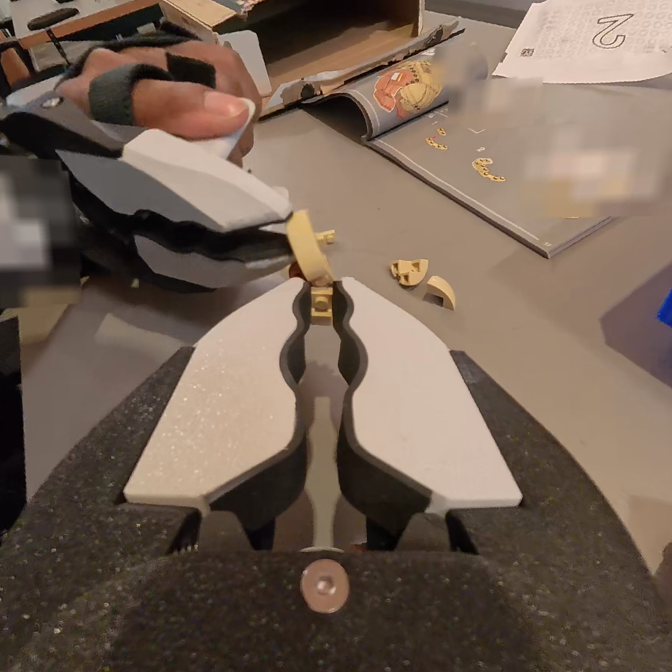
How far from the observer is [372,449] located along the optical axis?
73mm

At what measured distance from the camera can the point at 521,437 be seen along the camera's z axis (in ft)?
0.252

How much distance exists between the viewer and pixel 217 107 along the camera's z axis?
0.131 metres

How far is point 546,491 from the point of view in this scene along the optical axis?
2.68 inches

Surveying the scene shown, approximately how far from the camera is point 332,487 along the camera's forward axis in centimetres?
17.8

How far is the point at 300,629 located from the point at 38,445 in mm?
227

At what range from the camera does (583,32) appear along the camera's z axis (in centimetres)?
37.6

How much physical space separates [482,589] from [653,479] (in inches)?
5.97

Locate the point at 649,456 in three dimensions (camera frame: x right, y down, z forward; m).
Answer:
(0.124, 0.047, 0.166)

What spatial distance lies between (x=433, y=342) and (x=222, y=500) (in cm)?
5.9

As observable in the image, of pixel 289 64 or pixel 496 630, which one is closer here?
pixel 496 630

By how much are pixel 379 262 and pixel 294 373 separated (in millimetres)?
164

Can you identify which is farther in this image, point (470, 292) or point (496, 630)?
point (470, 292)

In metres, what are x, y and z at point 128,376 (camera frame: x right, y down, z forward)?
(-0.122, 0.022, 0.231)

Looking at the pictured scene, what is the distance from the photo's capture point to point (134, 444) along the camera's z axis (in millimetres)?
72

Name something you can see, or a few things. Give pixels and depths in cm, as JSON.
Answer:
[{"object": "grey table", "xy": [517, 350], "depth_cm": 20.2}, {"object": "open booklet", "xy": [491, 165], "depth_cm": 29.0}, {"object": "torn cardboard box", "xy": [311, 5], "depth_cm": 61.2}, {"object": "arch", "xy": [306, 242], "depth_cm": 12.6}, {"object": "small tan studded plate", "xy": [321, 305], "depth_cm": 13.4}]

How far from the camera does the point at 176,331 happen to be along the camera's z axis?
0.247 meters

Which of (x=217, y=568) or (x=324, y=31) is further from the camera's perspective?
(x=324, y=31)
